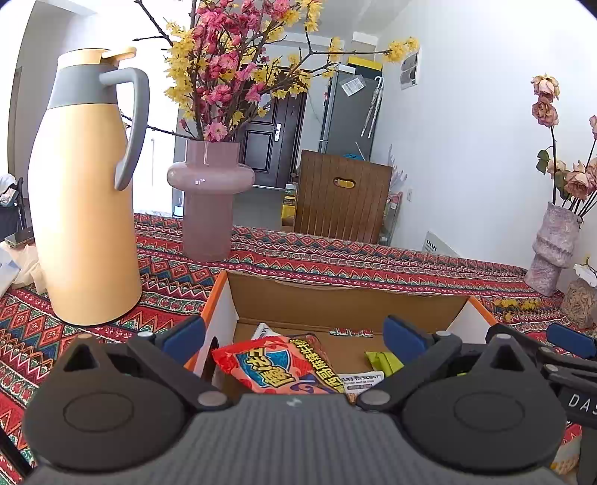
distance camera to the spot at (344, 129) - 110.5 inches
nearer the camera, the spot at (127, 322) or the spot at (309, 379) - the spot at (309, 379)
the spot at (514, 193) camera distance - 32.7 inches
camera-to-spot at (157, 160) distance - 96.0 inches
